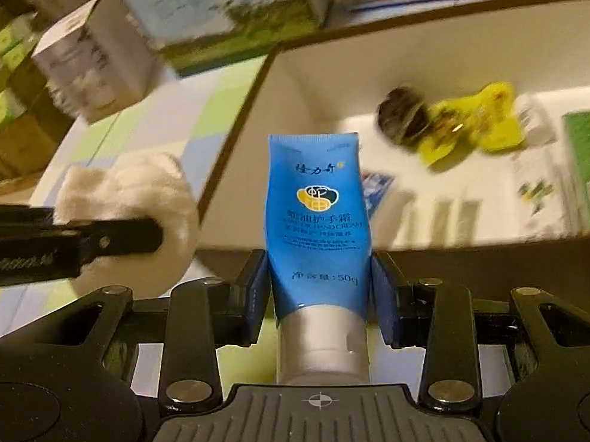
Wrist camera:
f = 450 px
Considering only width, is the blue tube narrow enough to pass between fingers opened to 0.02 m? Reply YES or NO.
NO
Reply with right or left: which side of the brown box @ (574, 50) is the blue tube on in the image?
left
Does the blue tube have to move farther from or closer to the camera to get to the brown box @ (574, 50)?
farther
